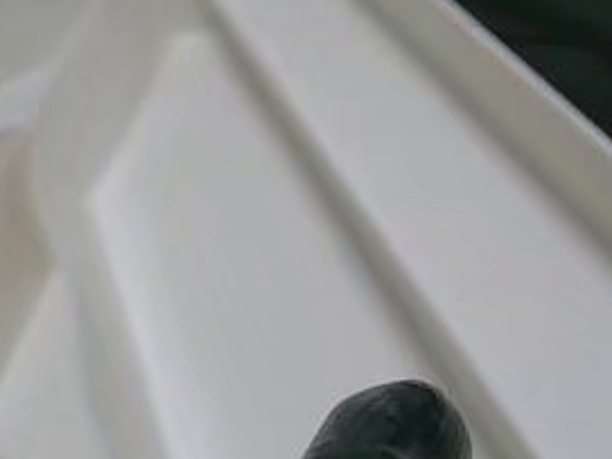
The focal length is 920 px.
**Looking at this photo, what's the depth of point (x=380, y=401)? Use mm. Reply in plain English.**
Looks like 88mm.

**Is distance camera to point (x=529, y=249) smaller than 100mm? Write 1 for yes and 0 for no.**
0

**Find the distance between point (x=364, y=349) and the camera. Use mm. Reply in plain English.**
Roughly 163mm.

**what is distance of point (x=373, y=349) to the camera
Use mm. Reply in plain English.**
Somewhere near 163mm.

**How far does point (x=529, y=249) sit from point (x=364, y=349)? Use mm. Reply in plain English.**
35mm or so.

